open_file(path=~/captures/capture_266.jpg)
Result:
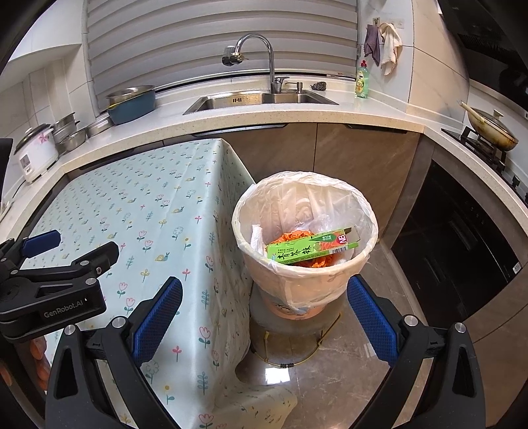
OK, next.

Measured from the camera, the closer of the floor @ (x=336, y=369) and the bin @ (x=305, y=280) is the bin.
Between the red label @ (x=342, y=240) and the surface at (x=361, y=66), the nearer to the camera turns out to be the red label @ (x=342, y=240).
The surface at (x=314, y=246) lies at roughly 35.1 cm from the camera.
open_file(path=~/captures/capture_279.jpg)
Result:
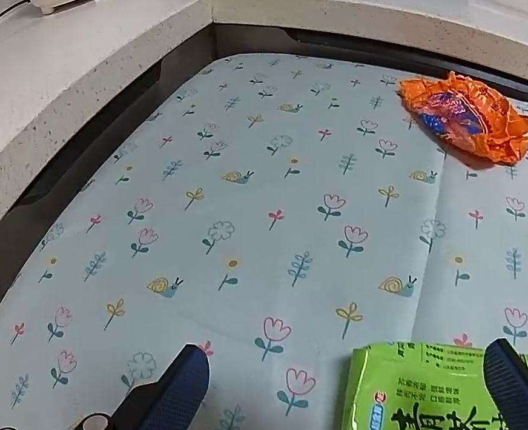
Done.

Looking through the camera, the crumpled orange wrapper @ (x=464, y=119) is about 27.3 cm away.
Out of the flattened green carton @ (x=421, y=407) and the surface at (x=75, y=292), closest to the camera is the flattened green carton @ (x=421, y=407).
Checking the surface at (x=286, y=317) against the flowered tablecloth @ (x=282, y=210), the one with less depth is the surface at (x=286, y=317).
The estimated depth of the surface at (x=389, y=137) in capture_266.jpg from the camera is 64.5 cm.
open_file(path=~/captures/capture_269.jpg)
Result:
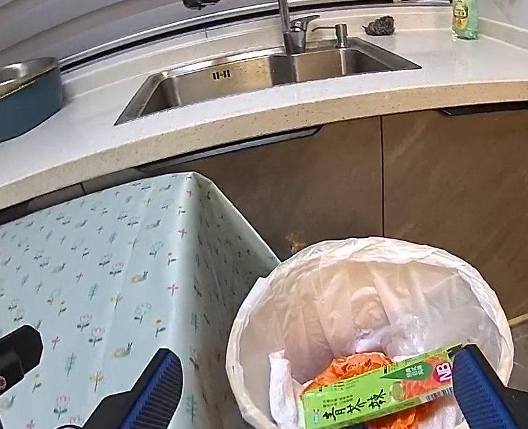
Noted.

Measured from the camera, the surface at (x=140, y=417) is 8.3 cm away.
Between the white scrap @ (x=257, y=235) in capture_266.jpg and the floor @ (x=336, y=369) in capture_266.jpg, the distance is 74.9 cm.
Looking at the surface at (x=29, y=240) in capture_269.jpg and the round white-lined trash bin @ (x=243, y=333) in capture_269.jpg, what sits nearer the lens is the round white-lined trash bin @ (x=243, y=333) in capture_269.jpg.
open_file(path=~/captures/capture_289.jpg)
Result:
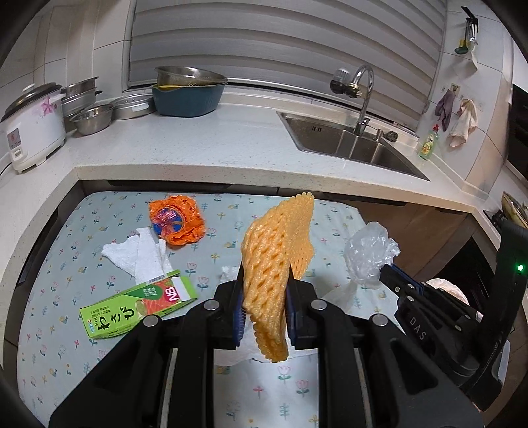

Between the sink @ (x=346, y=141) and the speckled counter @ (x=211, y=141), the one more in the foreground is the speckled counter.
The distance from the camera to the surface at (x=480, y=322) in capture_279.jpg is 17.1 cm.
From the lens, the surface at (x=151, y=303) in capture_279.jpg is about 20.6 cm away.
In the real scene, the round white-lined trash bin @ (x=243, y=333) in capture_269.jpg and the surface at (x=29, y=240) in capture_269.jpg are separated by 39.6 cm, point to point.
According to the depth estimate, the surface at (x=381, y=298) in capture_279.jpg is 19.1 cm from the camera.
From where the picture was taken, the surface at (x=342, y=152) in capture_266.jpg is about 68.1 cm away.
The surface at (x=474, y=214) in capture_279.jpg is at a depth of 22.3 cm.
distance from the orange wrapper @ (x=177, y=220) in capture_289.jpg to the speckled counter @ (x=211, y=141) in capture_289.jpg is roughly 22.4 cm
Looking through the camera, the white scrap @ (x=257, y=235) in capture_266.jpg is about 39.7 cm away.
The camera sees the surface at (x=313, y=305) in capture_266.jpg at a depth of 32.6 cm.
